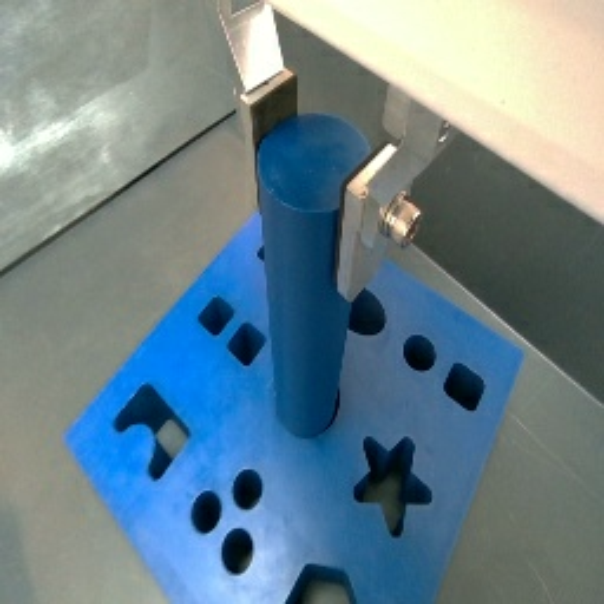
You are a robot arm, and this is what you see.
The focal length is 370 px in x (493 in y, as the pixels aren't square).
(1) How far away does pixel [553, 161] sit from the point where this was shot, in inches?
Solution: ~2.4 in
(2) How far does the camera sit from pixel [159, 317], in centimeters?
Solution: ~35.2 cm
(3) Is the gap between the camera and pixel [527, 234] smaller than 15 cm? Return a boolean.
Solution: false
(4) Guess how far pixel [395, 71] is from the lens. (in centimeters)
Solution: ~7.8 cm
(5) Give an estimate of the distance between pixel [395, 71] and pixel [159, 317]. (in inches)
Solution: ~12.5 in
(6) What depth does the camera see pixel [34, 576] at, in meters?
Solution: ~0.258 m
